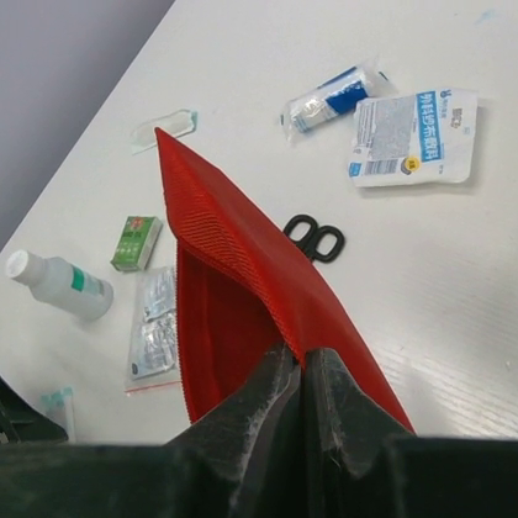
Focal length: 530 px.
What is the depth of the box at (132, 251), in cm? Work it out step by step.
True size ≈ 6.0 cm
Edge pixels: (125, 271), (146, 217)
Apparent size = √((146 - 125)² + (271 - 217)²) = 58 px
Depth = focal length · true size / apparent size = 530 · 6.0 / 58 = 54.8 cm
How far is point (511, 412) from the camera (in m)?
0.356
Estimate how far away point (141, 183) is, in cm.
60.2
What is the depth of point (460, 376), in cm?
37.8
